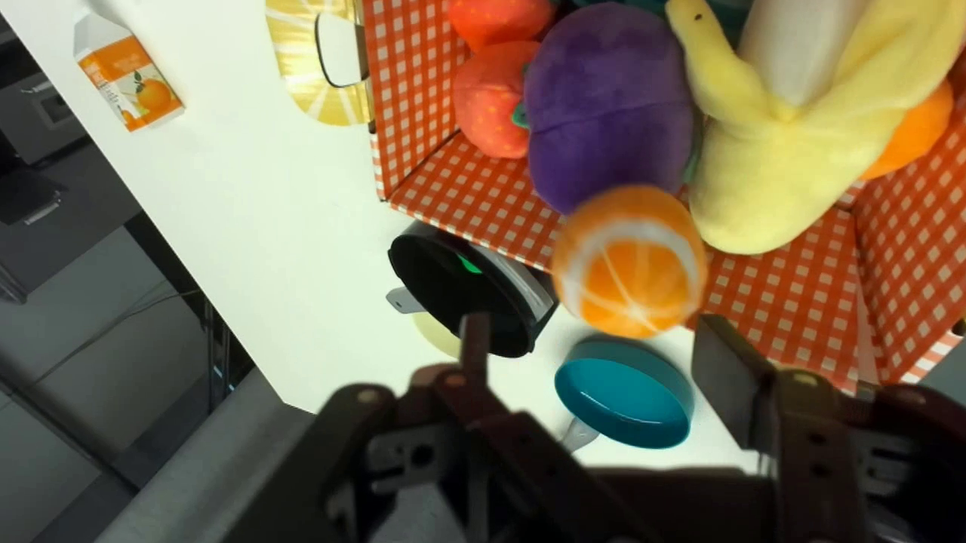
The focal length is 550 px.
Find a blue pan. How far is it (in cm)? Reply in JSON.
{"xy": [626, 399], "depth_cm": 47.9}
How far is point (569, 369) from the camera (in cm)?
47.8
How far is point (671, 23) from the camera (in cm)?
19.2
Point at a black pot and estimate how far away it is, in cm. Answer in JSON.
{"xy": [452, 291], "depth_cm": 40.7}
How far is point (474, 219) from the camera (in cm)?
30.4
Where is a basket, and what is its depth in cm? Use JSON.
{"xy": [483, 203], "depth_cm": 30.9}
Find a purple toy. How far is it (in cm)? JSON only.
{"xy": [610, 97], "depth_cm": 19.3}
